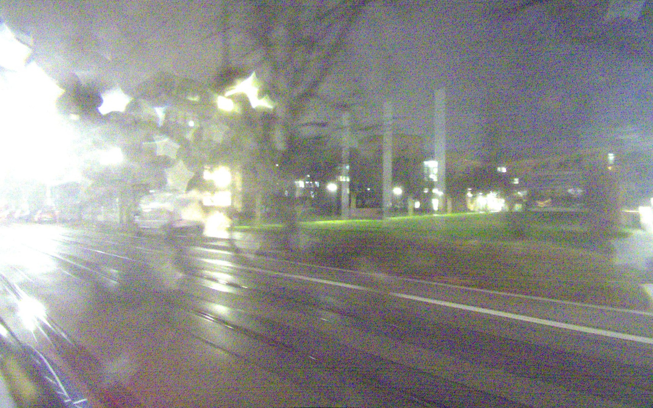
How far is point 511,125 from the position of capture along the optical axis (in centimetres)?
2728

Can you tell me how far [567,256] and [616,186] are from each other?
5.23 m

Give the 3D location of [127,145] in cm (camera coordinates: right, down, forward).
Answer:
(-3430, -978, 5982)

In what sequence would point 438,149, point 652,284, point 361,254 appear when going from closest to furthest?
point 652,284
point 361,254
point 438,149

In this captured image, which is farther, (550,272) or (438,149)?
(438,149)

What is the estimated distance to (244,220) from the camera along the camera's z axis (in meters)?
43.5

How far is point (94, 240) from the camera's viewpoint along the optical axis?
58.9ft

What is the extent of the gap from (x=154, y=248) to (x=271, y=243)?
191 inches

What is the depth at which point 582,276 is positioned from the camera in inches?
255

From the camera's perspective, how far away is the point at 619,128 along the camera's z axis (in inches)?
513

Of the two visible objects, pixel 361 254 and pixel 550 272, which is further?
pixel 361 254

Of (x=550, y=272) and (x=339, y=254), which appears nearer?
(x=550, y=272)

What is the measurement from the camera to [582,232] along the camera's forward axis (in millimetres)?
17693

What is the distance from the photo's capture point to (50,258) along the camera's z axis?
430 inches

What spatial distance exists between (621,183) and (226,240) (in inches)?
618

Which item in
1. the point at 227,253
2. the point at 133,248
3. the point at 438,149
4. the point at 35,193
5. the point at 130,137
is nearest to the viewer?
the point at 227,253

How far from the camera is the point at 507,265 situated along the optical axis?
7495 mm

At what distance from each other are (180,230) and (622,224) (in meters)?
18.1

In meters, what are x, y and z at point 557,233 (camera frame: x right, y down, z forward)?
(11.78, 1.50, 16.95)

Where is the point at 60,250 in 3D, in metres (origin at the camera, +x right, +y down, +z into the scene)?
(-10.18, 1.79, 13.21)

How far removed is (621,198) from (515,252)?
218 inches

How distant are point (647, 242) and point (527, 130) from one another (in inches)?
680

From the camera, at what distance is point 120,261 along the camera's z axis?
10.3 metres
